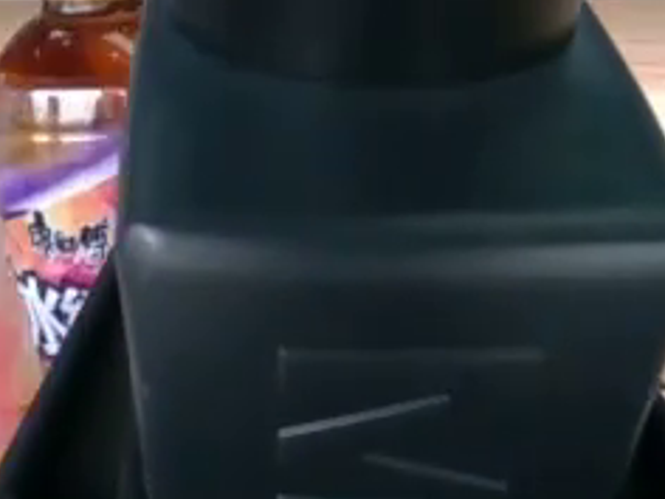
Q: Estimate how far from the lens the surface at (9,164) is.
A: 0.231 meters
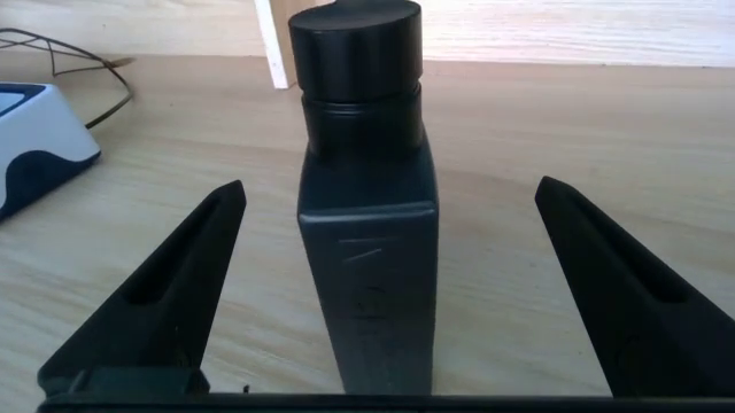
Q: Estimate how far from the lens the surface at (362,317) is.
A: 0.103 meters
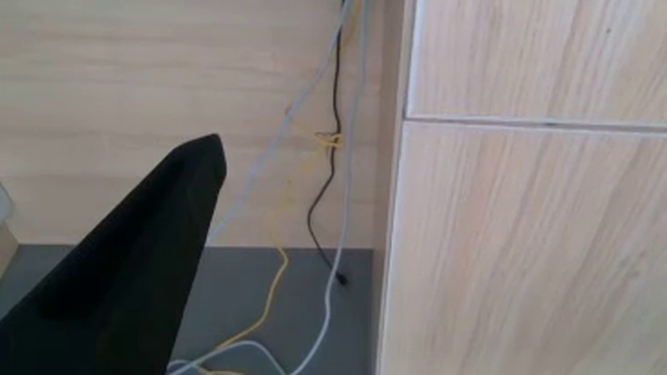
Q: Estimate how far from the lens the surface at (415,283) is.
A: 0.531 meters
